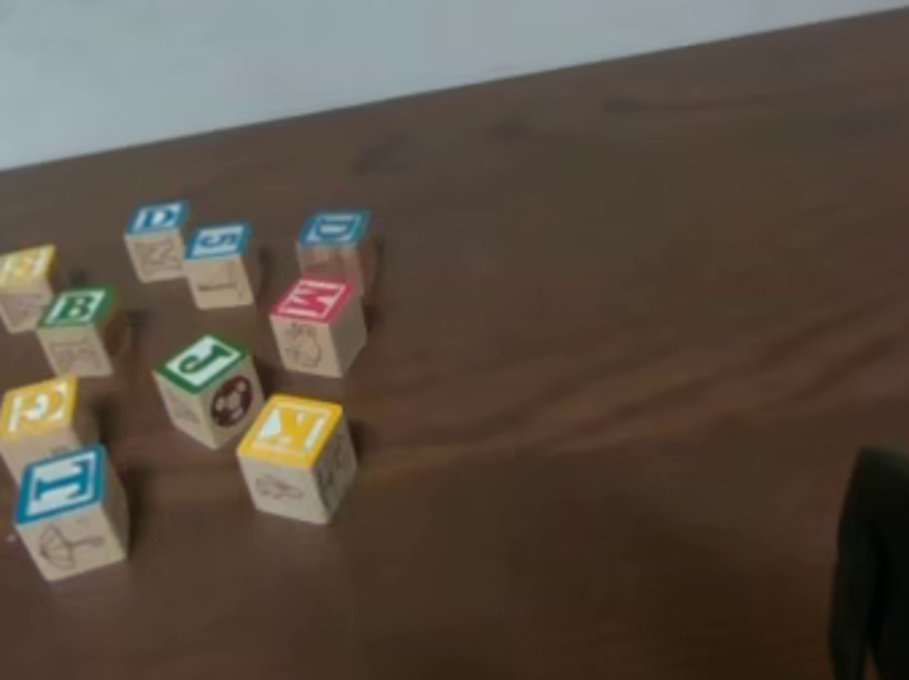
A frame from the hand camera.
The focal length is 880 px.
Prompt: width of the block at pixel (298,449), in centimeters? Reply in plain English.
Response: To fit around the block at pixel (298,449), the fingers should spread 4.2 centimeters.

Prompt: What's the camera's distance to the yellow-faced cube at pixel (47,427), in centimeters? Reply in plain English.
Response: From the lens, the yellow-faced cube at pixel (47,427) is about 33.2 centimeters away.

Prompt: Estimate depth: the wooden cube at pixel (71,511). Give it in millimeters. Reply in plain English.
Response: From the lens, the wooden cube at pixel (71,511) is about 293 millimeters away.

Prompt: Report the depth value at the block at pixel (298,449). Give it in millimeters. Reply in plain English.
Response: The range from the camera to the block at pixel (298,449) is 300 millimeters.

